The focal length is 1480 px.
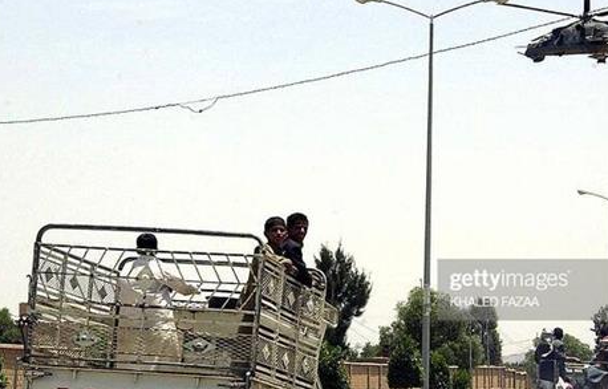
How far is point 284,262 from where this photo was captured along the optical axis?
43.0 ft

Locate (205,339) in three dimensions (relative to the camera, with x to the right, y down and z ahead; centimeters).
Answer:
(-82, 120, 1232)

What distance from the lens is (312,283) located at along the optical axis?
1385cm

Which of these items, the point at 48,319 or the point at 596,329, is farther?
the point at 596,329

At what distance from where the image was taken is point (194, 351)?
12.3 metres

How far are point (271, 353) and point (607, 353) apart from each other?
739 inches

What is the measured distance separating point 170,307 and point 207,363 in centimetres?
61

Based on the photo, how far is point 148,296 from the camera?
41.5 ft

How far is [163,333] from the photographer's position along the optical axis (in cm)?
1232

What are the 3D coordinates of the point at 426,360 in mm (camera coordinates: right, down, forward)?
(3462, 4680, 41554)

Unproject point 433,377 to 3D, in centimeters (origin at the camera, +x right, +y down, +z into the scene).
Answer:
(469, 664, 5336)

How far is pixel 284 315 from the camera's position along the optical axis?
43.1 ft

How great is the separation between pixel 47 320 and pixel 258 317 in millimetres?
1856

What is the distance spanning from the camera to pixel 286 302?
13.2 metres

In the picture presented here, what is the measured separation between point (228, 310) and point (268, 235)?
1.70 meters

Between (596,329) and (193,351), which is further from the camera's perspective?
(596,329)

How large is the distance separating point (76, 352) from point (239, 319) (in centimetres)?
140

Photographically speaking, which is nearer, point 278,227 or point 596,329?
point 278,227

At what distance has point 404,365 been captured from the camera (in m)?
50.6

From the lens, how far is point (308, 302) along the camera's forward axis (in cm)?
1384

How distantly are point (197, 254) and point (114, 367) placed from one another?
1333 millimetres
